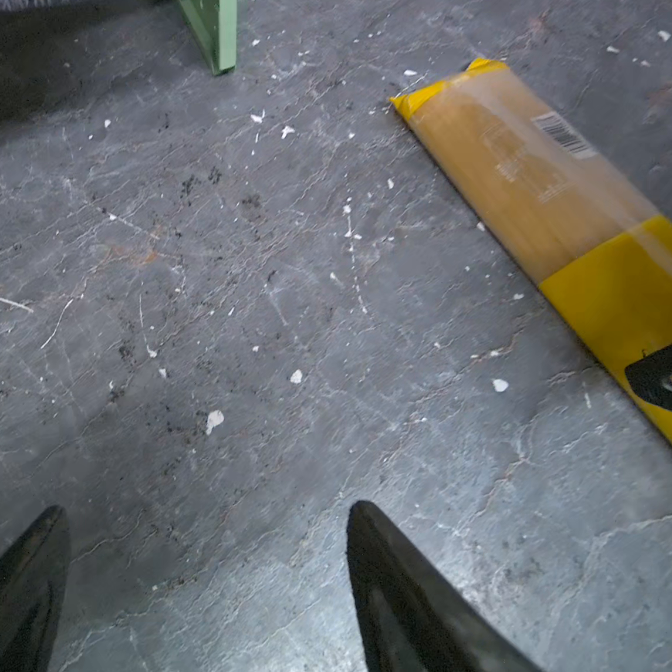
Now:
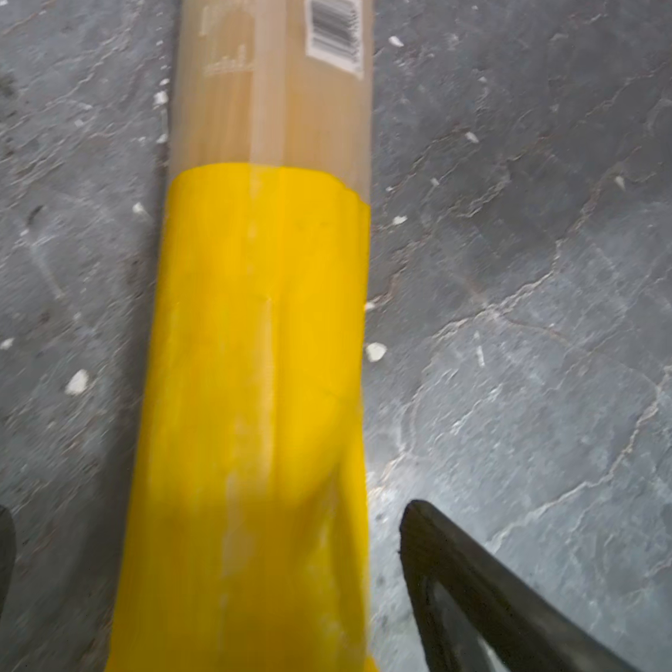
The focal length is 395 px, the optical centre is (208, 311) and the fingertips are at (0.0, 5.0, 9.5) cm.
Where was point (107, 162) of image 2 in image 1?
[313, 247]
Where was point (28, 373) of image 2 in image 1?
[268, 367]
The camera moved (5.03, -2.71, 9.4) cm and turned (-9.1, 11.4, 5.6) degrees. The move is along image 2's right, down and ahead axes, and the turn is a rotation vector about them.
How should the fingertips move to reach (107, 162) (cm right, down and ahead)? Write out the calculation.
Match in image 1: (313, 247)
Lens distortion: small
Without the rotation = (313, 247) rotated by (9.1, -11.4, -5.6) degrees = (225, 177)
Shift in x = 225 - 107 = 118 px
Pixels from centre = 225 - 208 = 17 px
Depth = (focal length * move right - pixels from centre * move ahead) / shift = (395 * 5.03 - 17 * 9.4) / 118 = (1986.85 - 159.8) / 118 = 1827.05 / 118 = 15.5 cm
Right of the camera ≈ -4.0 cm
Down from the camera ≈ -5.5 cm
From the fingertips = (right, down, depth) - fingertips = (-4.0, -5.5, 15.5) - (0.0, 5.0, 9.5) = (-4.0, -10.5, 6.0) cm
Would closing now pinch that exact spot? no
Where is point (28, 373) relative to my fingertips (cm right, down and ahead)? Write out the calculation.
Match in image 1: (268, 367)
Lens distortion: small
Without the rotation = (268, 367) rotated by (9.1, -11.4, -5.6) degrees = (191, 301)
Shift in x = 191 - 28 = 163 px
Pixels from centre = 191 - 208 = -17 px
Depth = (focal length * move right - pixels from centre * move ahead) / shift = (395 * 5.03 - (-17) * 9.4) / 163 = (1986.85 - (-159.8)) / 163 = 2146.65 / 163 = 13.2 cm
Right of the camera = (x - centre x) * depth / focal length = (28 - 208) * 13.2 / 395 = -6.0 cm
Down from the camera = (y - centre y) * depth / focal length = (373 - 311) * 13.2 / 395 = 2.1 cm
From the fingertips = (right, down, depth) - fingertips = (-6.0, 2.1, 13.2) - (0.0, 5.0, 9.5) = (-6.0, -2.9, 3.7) cm
Would closing now pinch that exact spot? no
